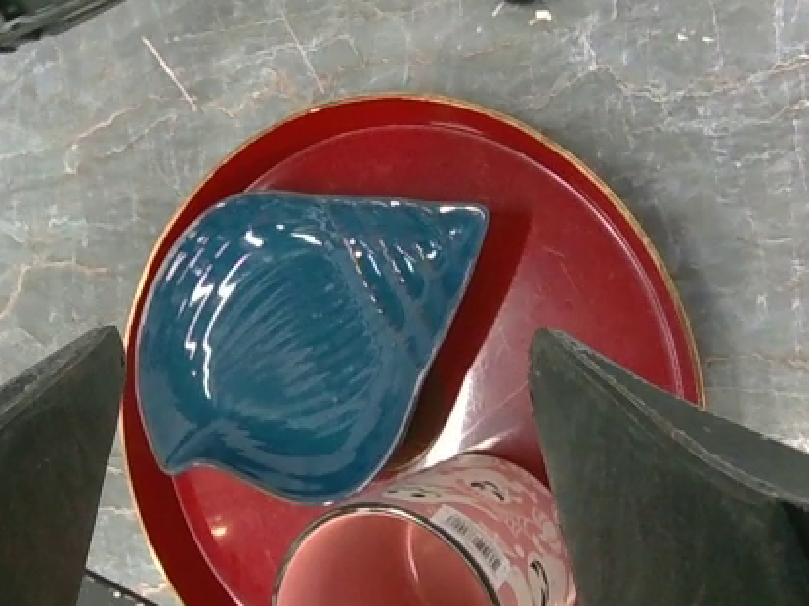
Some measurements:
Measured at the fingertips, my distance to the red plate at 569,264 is 22 cm.
